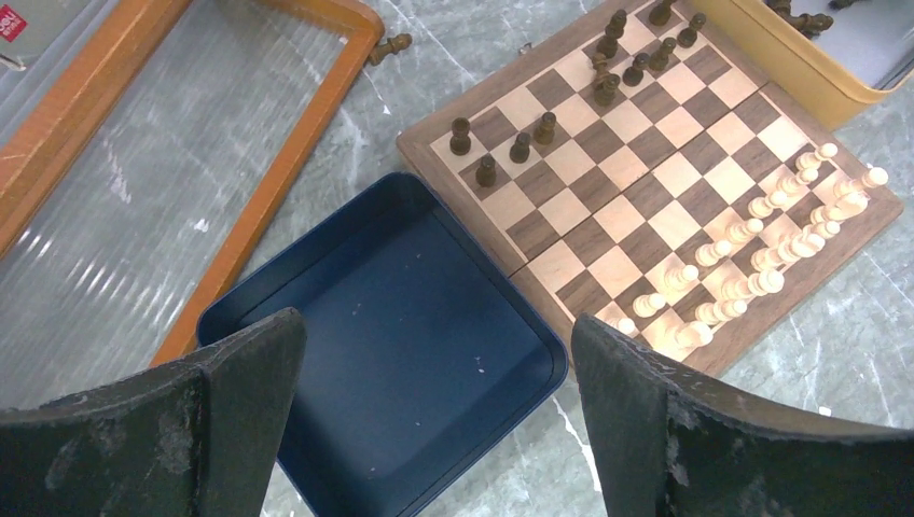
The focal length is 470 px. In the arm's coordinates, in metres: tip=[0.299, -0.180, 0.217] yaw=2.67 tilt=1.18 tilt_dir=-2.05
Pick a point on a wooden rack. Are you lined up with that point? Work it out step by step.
Wooden rack: pixel (282, 182)
Where the gripper would land if lowered vertically: (442, 363)
Gap right in the image: about -0.128 m
Gap up in the image: about 0.136 m
Image right, in the arm's axes = (cos(yaw), sin(yaw)) = (cos(2.67), sin(2.67)) = (-0.891, 0.454)
Image up, in the arm's axes = (-sin(yaw), cos(yaw)) = (-0.454, -0.891)
Move = gap right * image right + gap up * image up = -0.128 * (-0.891, 0.454) + 0.136 * (-0.454, -0.891) = (0.052, -0.179) m
New position = tip + move = (0.299, -0.180) + (0.052, -0.179) = (0.351, -0.359) m
Distance to move = sqrt(0.052^2 + (-0.179)^2) = 0.186 m
Lined up (within 0.02 m)? 0.186 >= 0.02, so no
